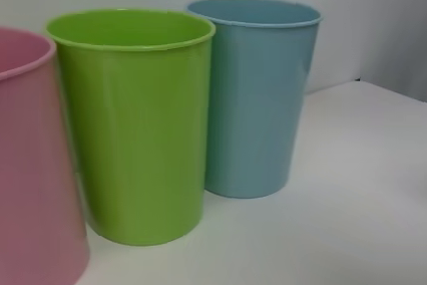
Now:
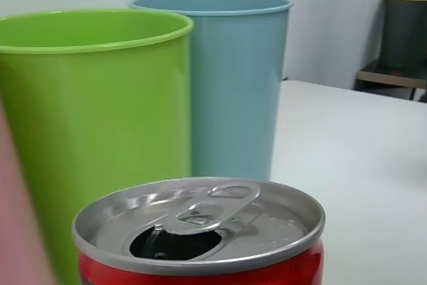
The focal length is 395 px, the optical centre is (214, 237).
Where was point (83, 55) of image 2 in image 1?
[114, 53]
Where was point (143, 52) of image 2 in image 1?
[159, 55]
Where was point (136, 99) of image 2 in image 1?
[152, 88]
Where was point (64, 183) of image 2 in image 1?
[96, 141]
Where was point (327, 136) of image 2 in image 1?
[367, 141]
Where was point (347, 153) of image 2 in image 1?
[379, 160]
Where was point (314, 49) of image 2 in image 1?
[396, 53]
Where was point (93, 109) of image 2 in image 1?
[119, 92]
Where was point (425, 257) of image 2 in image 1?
[398, 262]
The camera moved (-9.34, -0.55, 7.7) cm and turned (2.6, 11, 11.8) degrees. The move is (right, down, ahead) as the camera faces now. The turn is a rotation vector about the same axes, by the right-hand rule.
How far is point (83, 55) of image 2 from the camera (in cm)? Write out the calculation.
In image 1: (114, 53)
Lens distortion: small
Without the rotation = (114, 53) rotated by (-2.6, -11, -11.8) degrees = (-6, 94)
Shift in x = -6 - 83 = -89 px
Pixels from centre = -6 - 214 = -220 px
Depth = (focal length * move right - pixels from centre * move ahead) / shift = (395 * (-9.34) - (-220) * 7.7) / (-89) = (-3689.3 - (-1694)) / (-89) = -1995.3 / (-89) = 22.4 cm
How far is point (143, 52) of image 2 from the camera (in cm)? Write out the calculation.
In image 1: (159, 55)
Lens distortion: small
Without the rotation = (159, 55) rotated by (-2.6, -11, -11.8) degrees = (45, 90)
Shift in x = 45 - 143 = -98 px
Pixels from centre = 45 - 214 = -169 px
Depth = (focal length * move right - pixels from centre * move ahead) / shift = (395 * (-9.34) - (-169) * 7.7) / (-98) = (-3689.3 - (-1301.3)) / (-98) = -2388 / (-98) = 24.4 cm
